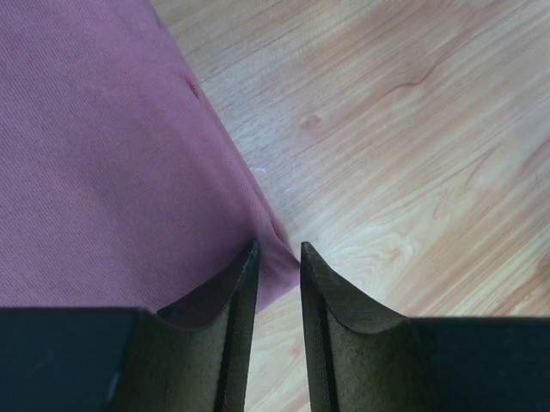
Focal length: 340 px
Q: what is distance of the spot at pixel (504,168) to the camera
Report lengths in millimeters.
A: 199
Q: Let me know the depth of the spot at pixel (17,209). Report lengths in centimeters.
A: 12
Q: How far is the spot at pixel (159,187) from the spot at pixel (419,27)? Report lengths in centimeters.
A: 14
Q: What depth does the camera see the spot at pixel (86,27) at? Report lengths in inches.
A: 4
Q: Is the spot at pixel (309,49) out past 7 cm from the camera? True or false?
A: true
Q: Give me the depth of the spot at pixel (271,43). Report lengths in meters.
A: 0.13
